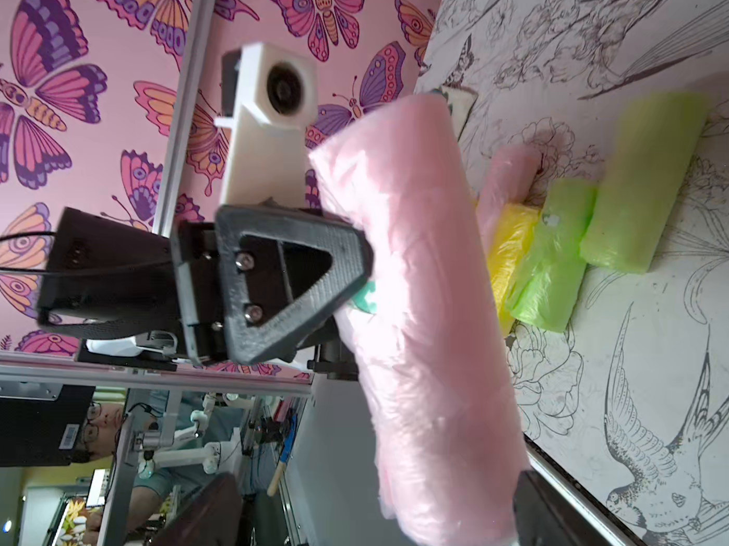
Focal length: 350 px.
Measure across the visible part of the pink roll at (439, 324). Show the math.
Real size ≈ 5.4 cm
Edge pixels: (348, 345), (495, 312)
Size in the image = √((495 - 348)² + (345 - 312)²) = 151 px
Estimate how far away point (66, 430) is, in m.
0.739
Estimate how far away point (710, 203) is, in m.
0.273
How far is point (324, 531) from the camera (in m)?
0.716
